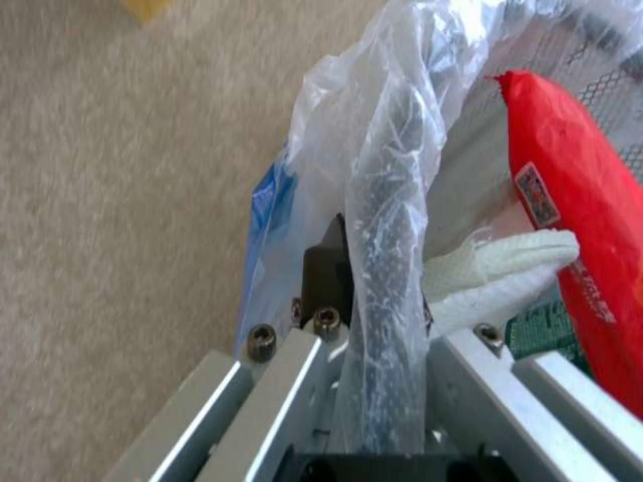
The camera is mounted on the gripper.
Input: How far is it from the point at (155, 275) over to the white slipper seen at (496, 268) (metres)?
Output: 0.339
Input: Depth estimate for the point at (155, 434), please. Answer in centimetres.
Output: 6.9
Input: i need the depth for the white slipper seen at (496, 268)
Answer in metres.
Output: 0.135
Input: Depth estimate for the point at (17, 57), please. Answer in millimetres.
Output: 382
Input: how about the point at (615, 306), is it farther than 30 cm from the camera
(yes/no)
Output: No.
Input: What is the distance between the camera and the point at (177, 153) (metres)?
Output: 0.396
